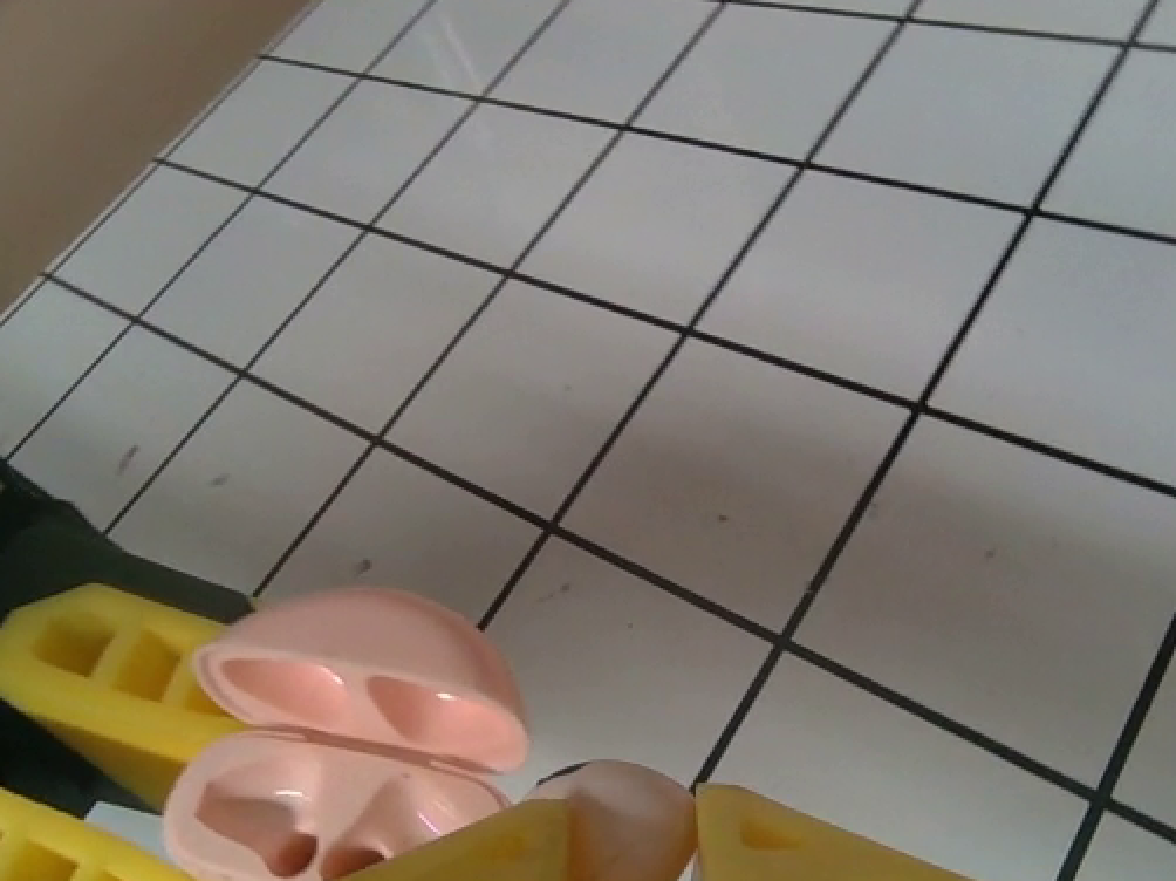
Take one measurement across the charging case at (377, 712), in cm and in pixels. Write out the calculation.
True span: about 5.0 cm
Opposite edges: (168, 795), (504, 663)
Span in pixels = sqrt((504 - 168)^2 + (795 - 663)^2) = 361 px
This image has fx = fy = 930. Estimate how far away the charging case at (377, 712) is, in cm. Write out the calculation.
Depth = focal length * true span / span in pixels = 930 * 5.0 / 361 = 12.9 cm
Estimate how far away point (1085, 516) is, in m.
0.293
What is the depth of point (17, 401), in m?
0.497
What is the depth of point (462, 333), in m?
0.418
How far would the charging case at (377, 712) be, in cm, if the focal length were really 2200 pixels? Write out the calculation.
Depth = focal length * true span / span in pixels = 2200 * 5.0 / 361 = 30.5 cm
